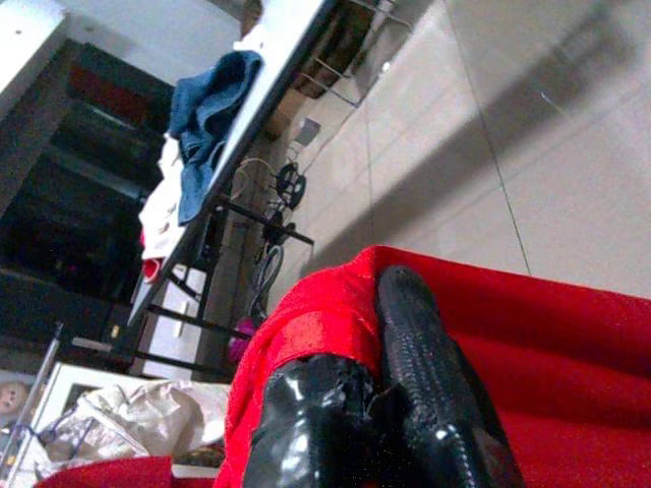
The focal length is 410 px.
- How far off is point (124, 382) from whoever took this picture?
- 130.6 centimeters
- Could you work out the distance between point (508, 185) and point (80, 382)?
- 135.7 centimeters
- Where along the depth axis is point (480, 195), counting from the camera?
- 110.8 centimeters
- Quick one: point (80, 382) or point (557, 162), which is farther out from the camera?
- point (80, 382)
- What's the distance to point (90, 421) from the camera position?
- 116.3 centimeters
